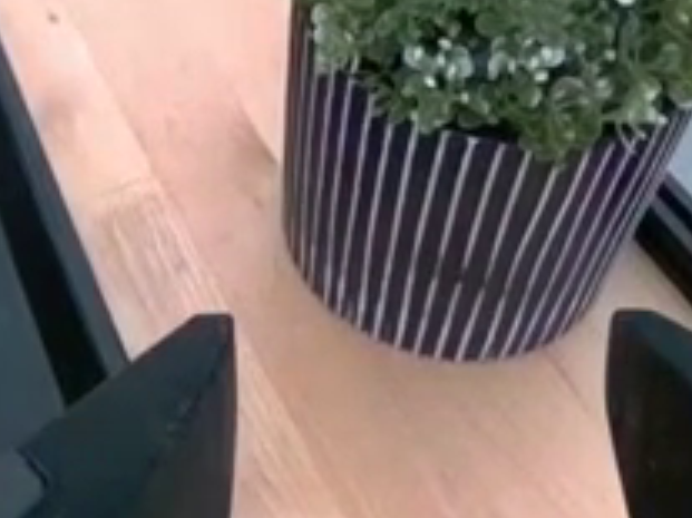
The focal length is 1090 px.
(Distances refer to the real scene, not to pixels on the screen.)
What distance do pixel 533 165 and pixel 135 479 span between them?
0.24 m

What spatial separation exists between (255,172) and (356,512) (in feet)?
0.48

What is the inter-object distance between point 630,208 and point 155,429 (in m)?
0.28

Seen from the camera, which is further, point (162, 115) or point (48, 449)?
point (162, 115)

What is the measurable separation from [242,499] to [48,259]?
0.342 feet

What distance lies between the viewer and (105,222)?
1.338 feet

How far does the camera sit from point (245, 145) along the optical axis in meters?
0.44

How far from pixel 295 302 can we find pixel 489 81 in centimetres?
15.4

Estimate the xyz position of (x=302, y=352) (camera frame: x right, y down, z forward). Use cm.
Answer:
(-1.6, 3.2, 38.3)

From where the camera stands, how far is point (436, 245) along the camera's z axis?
0.34 metres

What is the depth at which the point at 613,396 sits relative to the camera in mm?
107

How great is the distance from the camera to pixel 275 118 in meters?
0.45

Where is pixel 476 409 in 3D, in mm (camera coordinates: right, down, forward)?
(44, 50, 376)

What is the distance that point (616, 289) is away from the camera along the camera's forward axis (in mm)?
415

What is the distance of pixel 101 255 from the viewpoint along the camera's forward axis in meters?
0.40

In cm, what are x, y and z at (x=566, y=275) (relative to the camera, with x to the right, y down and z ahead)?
(7.1, 0.5, 35.5)

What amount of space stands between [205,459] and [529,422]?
29.8 centimetres

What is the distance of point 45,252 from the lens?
36.9cm

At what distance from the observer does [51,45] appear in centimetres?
46.3
